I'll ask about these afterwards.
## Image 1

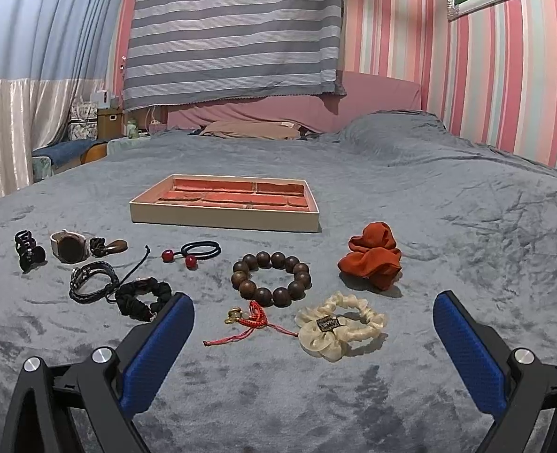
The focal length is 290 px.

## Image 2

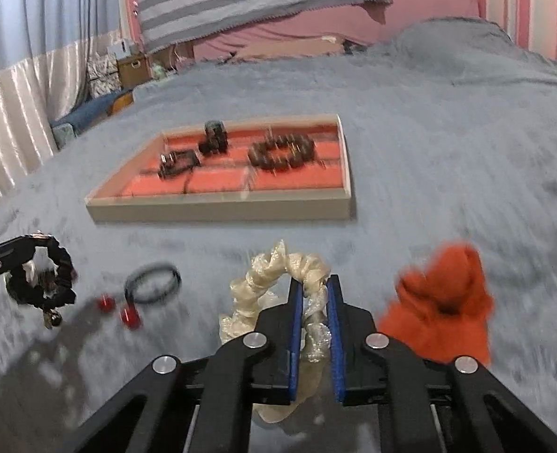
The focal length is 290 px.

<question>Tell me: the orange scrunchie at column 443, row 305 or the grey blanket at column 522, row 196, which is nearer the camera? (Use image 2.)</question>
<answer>the orange scrunchie</answer>
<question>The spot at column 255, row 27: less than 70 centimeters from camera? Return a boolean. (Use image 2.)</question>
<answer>false</answer>
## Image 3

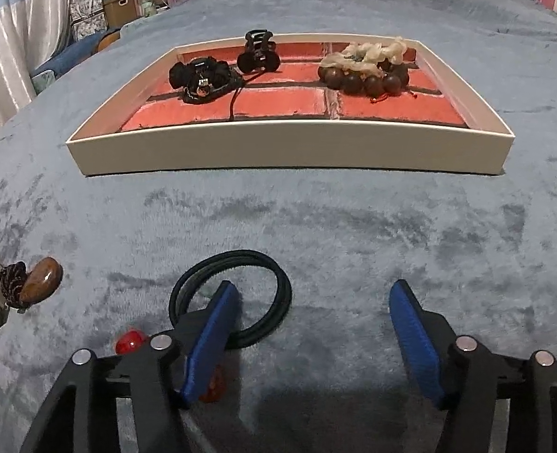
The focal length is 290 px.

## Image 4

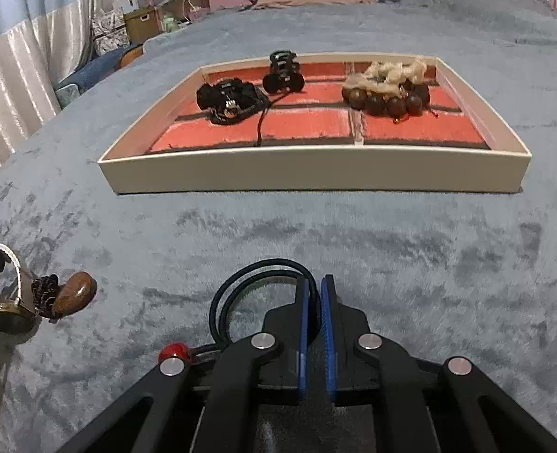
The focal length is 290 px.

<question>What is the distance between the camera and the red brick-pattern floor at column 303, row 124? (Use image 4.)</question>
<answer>25.5 centimeters</answer>
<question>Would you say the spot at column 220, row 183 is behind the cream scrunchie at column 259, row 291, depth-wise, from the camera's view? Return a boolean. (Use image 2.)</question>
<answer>true</answer>
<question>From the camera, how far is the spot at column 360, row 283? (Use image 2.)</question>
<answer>21.8 centimeters</answer>
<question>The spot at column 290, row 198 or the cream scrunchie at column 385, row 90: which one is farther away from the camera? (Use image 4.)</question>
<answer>the cream scrunchie at column 385, row 90</answer>
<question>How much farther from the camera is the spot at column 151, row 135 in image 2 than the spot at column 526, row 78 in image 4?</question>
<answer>31.6 centimeters</answer>
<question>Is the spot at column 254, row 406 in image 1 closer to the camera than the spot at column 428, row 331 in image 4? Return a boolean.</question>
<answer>false</answer>
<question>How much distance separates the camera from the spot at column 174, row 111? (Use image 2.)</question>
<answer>75.6 centimeters</answer>
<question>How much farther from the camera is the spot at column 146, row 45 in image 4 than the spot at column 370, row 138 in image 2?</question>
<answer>109.2 centimeters</answer>
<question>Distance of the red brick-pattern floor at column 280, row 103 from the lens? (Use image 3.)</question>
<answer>24.0 centimeters</answer>
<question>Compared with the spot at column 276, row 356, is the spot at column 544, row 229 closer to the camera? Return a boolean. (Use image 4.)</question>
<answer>false</answer>
